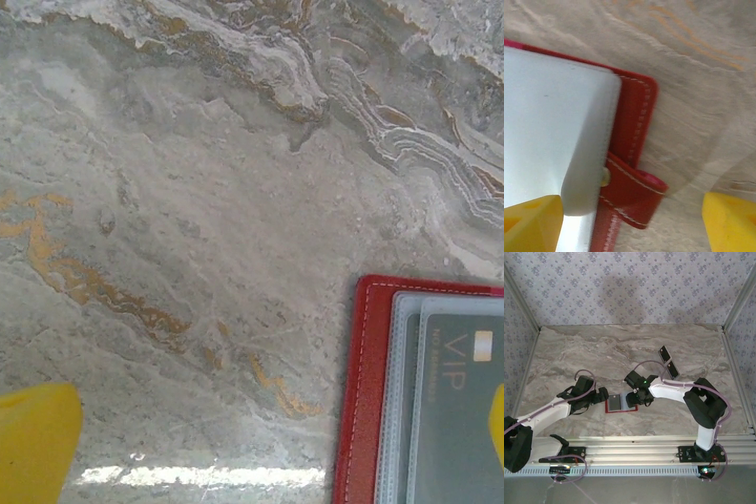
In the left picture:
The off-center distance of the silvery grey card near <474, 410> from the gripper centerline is 3.0 inches to the right.
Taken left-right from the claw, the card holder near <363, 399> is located 1.1 inches to the right.
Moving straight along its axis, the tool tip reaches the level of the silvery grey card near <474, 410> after 2.1 inches.
